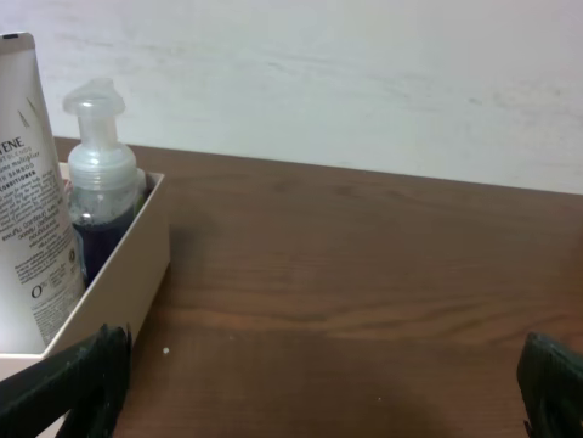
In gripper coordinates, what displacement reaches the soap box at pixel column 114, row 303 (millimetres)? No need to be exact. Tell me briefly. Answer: Go 130 mm left, 79 mm down and 127 mm forward.
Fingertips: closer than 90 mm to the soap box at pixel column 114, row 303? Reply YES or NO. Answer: NO.
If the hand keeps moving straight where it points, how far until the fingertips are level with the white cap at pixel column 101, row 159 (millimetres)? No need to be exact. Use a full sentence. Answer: The white cap at pixel column 101, row 159 is 174 mm ahead.
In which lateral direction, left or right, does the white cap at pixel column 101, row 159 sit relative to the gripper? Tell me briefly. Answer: Pretty sure it's left.
